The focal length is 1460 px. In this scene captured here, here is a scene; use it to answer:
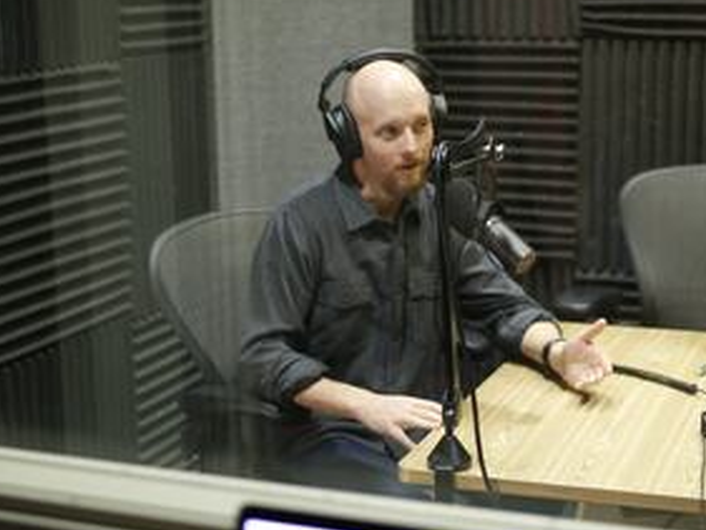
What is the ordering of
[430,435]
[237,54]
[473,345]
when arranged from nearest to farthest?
[430,435]
[473,345]
[237,54]

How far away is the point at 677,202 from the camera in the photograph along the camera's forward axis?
12.7 ft

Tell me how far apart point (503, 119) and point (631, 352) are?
5.44 ft

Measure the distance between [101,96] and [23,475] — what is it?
216 centimetres

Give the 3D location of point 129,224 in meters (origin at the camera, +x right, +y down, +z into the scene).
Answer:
(-0.54, -0.10, 3.60)

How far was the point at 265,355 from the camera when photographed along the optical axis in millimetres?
3046

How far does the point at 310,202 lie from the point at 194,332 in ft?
1.27

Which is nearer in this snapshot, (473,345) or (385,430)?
(385,430)

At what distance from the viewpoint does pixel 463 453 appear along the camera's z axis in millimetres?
2568

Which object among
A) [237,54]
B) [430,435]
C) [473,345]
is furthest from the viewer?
[237,54]

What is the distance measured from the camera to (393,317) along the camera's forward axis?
127 inches

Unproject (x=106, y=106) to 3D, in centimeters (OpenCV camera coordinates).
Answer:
(-60, -39, 361)

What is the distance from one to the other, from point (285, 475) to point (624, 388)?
72cm

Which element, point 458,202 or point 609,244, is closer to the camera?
point 458,202

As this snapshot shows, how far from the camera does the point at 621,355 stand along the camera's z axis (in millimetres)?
3231

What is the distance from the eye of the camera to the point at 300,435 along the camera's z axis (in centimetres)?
305

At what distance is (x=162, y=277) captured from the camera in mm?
3136

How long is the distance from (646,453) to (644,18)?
7.38 feet

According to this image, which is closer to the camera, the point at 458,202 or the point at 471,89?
the point at 458,202

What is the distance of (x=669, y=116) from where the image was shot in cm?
456

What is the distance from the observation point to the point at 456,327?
2.82 meters

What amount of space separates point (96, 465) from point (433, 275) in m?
1.76

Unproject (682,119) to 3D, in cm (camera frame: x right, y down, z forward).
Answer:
(103, -46, 455)
